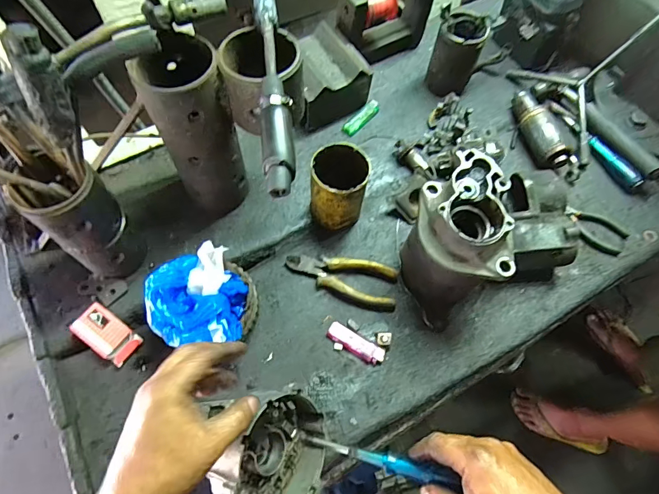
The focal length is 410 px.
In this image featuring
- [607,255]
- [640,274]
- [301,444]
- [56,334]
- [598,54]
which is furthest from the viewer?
[640,274]

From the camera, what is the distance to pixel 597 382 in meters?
1.282

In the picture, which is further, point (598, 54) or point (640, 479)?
point (640, 479)

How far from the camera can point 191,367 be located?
13.63 inches

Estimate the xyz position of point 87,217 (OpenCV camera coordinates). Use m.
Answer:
(-0.264, -0.033, 0.443)

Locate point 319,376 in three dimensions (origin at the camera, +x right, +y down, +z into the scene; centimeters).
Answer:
(-1.3, 16.6, 52.2)

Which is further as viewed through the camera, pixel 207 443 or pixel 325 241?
pixel 325 241

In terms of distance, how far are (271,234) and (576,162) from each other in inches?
19.37

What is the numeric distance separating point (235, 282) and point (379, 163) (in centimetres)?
30.5

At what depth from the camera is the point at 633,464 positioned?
117.8 cm

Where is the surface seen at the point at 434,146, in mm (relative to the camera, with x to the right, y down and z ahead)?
(170, -163, 660)

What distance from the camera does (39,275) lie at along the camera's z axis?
1.821 feet

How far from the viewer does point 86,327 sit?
19.68 inches

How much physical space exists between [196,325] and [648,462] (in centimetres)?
139.5

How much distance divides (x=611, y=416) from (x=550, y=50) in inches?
37.11

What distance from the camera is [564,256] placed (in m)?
0.529

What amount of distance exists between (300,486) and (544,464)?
116.9 cm

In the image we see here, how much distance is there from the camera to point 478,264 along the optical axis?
0.448 m

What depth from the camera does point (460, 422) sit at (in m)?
1.214

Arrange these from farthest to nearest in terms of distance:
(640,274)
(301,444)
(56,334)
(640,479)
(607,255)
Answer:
(640,274), (640,479), (607,255), (56,334), (301,444)

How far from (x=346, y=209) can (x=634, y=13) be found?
21.20 inches

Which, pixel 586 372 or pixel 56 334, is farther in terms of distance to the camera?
pixel 586 372

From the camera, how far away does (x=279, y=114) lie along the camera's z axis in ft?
1.240
